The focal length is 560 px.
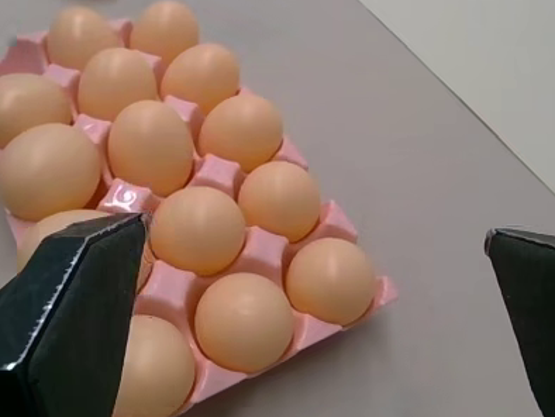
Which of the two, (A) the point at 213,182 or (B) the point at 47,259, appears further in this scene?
(A) the point at 213,182

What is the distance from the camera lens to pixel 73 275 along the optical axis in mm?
68

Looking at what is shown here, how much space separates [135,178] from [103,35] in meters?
0.109

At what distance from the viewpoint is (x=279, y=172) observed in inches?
10.40

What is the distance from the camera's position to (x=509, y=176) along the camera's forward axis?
1.181 ft

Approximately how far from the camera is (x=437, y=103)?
0.402 metres

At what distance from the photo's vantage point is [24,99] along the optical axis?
0.271 m

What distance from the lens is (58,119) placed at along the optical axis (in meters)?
0.280

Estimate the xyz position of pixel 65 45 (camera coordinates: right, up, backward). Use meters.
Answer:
(-0.119, 0.092, -0.311)

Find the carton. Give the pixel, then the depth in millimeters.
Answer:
(13, 58), 315 millimeters

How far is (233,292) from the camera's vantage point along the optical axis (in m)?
0.224

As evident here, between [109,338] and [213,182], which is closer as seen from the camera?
[109,338]

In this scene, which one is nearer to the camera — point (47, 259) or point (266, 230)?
point (47, 259)

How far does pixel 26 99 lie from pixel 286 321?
0.168 m

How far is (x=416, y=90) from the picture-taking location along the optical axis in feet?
1.339

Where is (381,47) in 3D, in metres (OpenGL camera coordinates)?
(0.083, 0.129, -0.440)

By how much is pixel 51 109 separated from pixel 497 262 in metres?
0.243

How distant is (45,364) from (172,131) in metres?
0.218
